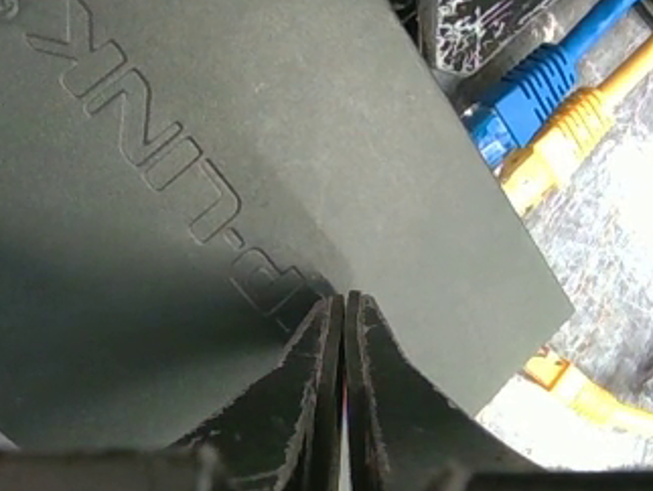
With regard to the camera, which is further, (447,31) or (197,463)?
(447,31)

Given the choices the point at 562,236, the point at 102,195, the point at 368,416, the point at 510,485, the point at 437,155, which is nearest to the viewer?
the point at 510,485

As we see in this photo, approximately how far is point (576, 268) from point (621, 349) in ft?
0.11

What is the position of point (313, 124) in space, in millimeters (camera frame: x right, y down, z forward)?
(-2, -22, 143)

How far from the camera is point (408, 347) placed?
16.4 cm

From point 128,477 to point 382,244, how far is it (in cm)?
12.2

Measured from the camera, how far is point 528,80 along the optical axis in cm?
17.1

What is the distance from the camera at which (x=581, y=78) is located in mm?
198

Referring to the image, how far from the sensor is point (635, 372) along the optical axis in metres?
0.23

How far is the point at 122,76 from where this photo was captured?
12.7 cm

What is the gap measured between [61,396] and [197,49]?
6.2cm

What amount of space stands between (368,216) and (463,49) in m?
0.04

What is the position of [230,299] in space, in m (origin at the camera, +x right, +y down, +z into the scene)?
(-0.017, 0.010, 0.144)

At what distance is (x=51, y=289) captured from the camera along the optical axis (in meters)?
0.13

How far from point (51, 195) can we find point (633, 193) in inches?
6.16

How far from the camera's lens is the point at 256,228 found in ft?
0.47

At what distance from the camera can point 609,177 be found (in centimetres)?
21.0

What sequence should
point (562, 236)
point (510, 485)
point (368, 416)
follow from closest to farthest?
point (510, 485) → point (368, 416) → point (562, 236)

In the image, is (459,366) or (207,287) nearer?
(207,287)

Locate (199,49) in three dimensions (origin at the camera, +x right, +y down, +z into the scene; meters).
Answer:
(-0.021, -0.032, 0.131)

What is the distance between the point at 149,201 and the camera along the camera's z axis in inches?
5.26

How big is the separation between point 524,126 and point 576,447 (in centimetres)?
10.6

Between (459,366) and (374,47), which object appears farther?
(459,366)
